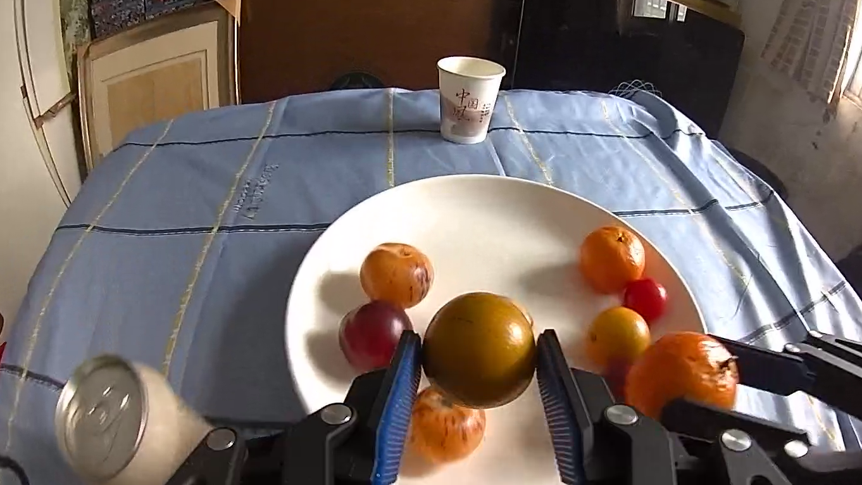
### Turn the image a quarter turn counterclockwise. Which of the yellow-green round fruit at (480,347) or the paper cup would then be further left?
the paper cup

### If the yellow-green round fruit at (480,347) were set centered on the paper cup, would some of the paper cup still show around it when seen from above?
yes

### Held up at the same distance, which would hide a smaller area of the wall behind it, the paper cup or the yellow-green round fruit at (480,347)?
the yellow-green round fruit

